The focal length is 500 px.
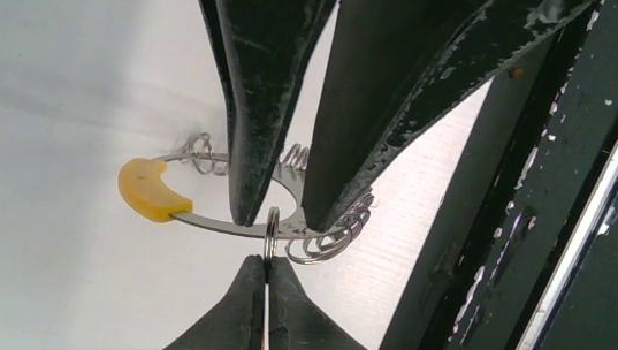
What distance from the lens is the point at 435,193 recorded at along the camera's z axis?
308 millimetres

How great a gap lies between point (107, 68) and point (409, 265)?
0.699 ft

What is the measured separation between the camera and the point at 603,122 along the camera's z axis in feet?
1.025

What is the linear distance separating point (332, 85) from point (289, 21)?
0.048 m

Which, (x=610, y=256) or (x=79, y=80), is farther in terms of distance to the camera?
(x=610, y=256)

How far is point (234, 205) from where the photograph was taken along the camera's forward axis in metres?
0.117

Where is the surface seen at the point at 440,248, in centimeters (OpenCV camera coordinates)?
(8.4, 4.8, 32.6)

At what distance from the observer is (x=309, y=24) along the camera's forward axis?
70 millimetres

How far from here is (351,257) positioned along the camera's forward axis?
30.8 centimetres

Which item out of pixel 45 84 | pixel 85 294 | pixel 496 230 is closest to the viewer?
pixel 45 84

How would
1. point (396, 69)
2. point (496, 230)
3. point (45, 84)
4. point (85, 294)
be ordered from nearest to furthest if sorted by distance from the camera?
1. point (396, 69)
2. point (45, 84)
3. point (85, 294)
4. point (496, 230)

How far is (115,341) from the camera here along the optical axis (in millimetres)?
296

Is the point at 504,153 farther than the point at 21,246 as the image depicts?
Yes

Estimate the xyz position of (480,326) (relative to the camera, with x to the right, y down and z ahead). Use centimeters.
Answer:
(11.1, 9.9, 32.5)

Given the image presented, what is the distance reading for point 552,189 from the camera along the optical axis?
31.6 cm

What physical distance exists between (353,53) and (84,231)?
0.235 meters

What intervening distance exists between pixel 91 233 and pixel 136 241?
2.7 centimetres

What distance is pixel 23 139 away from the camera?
270 mm

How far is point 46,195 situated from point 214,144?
102 millimetres

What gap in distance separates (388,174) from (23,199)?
0.214 meters

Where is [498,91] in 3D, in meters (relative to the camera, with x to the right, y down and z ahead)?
(0.114, -0.050, 0.312)

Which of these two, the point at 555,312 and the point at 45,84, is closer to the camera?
the point at 45,84

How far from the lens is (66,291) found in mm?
287
